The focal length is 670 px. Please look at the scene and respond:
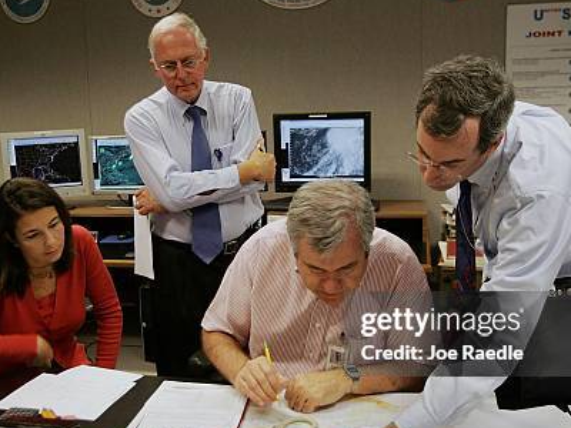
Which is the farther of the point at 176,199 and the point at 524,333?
the point at 176,199

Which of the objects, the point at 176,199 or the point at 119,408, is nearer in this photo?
the point at 119,408

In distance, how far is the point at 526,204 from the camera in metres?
1.18

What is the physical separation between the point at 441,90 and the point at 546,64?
2.70 m

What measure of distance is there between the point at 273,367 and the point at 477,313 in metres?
0.43

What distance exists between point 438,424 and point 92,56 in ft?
11.6

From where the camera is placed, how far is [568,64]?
3540mm

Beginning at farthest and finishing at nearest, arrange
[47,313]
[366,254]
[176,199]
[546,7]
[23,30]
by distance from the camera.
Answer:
[23,30] → [546,7] → [176,199] → [47,313] → [366,254]

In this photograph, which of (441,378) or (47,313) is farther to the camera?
(47,313)

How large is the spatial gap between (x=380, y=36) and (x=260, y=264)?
8.09 feet

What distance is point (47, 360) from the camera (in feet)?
5.44

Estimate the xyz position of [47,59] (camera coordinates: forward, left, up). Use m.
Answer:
(4.14, 1.48, 0.96)

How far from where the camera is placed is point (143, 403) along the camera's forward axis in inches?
53.2

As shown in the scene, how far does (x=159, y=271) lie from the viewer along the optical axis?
2.37 metres

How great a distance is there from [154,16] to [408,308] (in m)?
3.02

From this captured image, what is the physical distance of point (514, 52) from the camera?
358cm

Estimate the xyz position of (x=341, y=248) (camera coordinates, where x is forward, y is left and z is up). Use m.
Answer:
(1.33, -0.11, -0.07)

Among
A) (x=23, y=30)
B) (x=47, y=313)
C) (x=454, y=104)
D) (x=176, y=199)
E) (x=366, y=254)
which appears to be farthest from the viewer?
(x=23, y=30)

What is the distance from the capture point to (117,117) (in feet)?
13.5

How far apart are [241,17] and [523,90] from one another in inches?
63.0

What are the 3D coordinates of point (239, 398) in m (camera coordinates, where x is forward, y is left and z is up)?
(1.36, 0.10, -0.38)

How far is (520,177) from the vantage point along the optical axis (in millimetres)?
1198

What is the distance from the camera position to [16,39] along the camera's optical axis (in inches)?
164
